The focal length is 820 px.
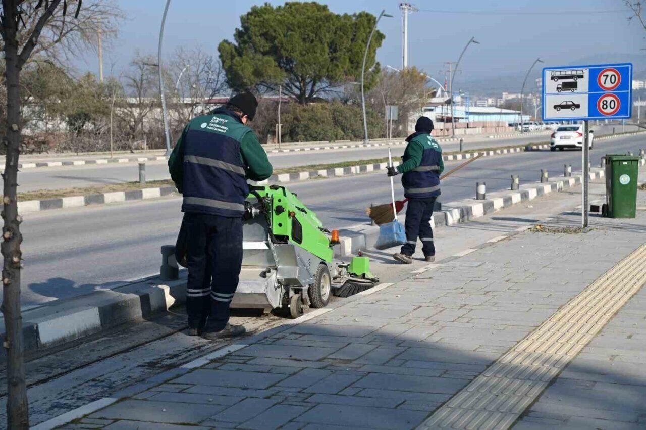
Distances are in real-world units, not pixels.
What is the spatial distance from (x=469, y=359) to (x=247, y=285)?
201cm

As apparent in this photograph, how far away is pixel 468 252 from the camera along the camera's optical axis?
10156mm

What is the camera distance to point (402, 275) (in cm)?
880

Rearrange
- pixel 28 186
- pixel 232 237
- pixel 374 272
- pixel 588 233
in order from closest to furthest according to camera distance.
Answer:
pixel 232 237
pixel 374 272
pixel 588 233
pixel 28 186

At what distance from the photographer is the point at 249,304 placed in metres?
6.51

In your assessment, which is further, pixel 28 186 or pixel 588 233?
pixel 28 186

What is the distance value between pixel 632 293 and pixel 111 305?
4.52 m

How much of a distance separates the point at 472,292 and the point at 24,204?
10586 millimetres

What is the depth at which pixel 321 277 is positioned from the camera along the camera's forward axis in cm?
699

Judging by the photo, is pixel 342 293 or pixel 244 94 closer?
pixel 244 94

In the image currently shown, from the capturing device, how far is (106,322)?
21.3ft

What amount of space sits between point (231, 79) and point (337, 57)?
782 centimetres

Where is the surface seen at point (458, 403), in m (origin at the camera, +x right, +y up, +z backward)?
(0.70, -0.98, -4.25)

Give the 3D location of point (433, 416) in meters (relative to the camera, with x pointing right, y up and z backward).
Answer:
(0.55, -1.00, -4.06)

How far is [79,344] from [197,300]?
0.92 meters

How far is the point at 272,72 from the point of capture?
56.7 m

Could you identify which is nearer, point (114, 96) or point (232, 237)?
point (232, 237)

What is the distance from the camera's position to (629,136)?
67.6m

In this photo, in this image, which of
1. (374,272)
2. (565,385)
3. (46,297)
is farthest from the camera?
(374,272)

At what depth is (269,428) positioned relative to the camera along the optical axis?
3.93 m

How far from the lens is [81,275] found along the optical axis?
28.6 feet

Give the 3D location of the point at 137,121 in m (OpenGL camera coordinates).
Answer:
(-10.05, 5.07, -44.34)

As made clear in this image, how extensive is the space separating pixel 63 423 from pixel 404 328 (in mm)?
2741
